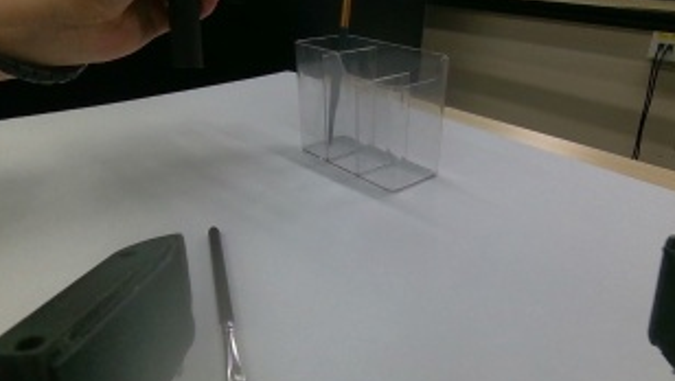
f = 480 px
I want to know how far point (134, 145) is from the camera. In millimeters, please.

The depth is 481 mm.

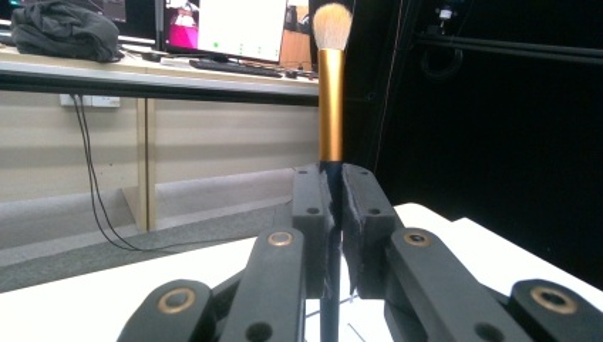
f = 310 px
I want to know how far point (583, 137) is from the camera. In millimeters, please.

The depth is 934 mm.

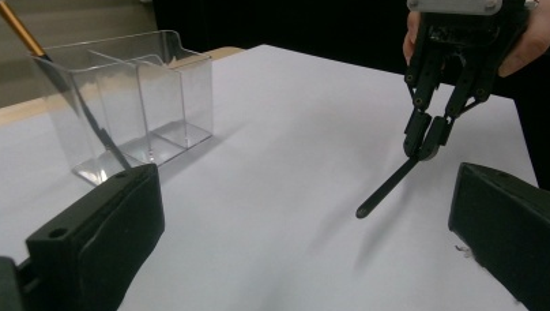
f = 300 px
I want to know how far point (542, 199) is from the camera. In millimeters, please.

The depth is 63 mm.

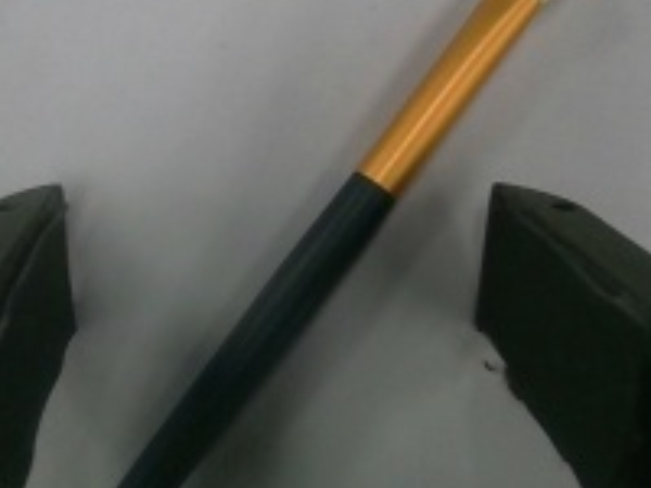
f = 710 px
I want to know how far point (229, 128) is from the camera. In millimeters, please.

The depth is 105 mm.

